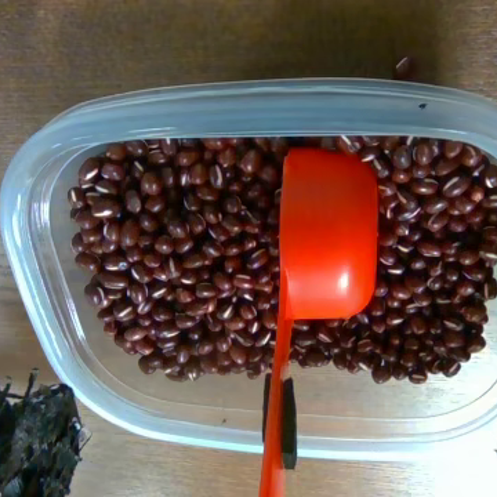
**Question:** How far to the side of the end effector does the scoop lie?
**Answer:** 0.008 m right

**Question:** For the gripper to line up with the scoop, what vertical move in the gripper's own frame is needed?
**Answer:** 0.032 m up

**Question:** How much approach distance remains between the fingertips and the scoop?
**Answer:** Roughly 0.055 m

